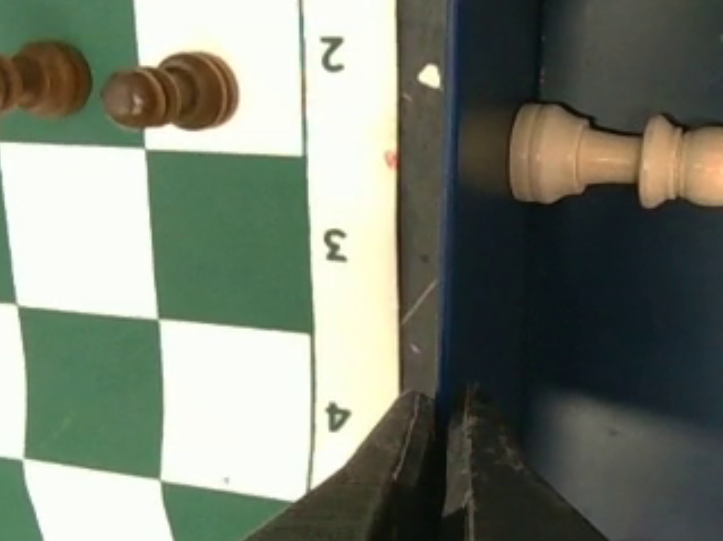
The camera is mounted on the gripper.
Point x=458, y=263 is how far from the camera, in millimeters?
Approx. 149 millimeters

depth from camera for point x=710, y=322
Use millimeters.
Approx. 170 millimeters

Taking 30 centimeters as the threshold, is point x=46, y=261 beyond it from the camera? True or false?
False

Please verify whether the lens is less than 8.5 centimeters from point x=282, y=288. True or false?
False

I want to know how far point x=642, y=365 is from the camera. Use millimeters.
Approx. 177 millimeters

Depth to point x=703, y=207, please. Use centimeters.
Approx. 16.3 centimeters

